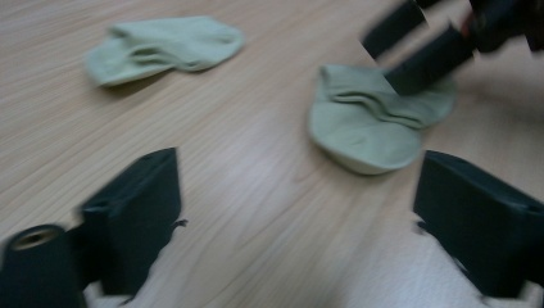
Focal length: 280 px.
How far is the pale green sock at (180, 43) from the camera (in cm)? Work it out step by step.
Real size ≈ 13.1 cm
Edges: (86, 59), (240, 33)
Size in the image = √((240 - 86)² + (59 - 33)²) = 156 px
Depth = focal length · real size / size in the image = 280 · 13.1 / 156 = 23.5 cm
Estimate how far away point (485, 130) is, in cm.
20.2
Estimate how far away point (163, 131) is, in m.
0.18
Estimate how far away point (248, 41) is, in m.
0.27
